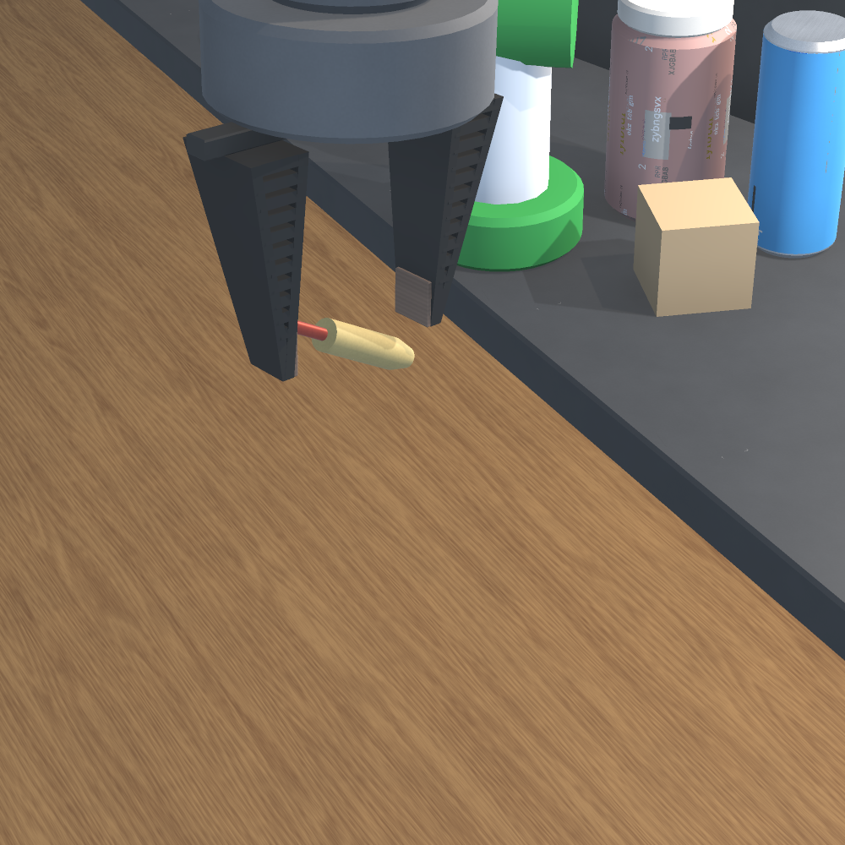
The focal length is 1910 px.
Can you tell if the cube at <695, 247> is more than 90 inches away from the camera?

Nope.

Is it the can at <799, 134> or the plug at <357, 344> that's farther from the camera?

The can.

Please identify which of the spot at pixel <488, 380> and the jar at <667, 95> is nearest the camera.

The jar at <667, 95>.

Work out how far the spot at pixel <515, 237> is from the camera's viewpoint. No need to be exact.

43 inches.

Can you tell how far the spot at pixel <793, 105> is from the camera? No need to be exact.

42 inches.

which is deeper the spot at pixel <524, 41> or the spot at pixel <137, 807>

The spot at pixel <137, 807>.

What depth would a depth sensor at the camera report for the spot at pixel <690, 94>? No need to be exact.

43 inches.

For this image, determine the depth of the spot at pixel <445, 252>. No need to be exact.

23 inches.

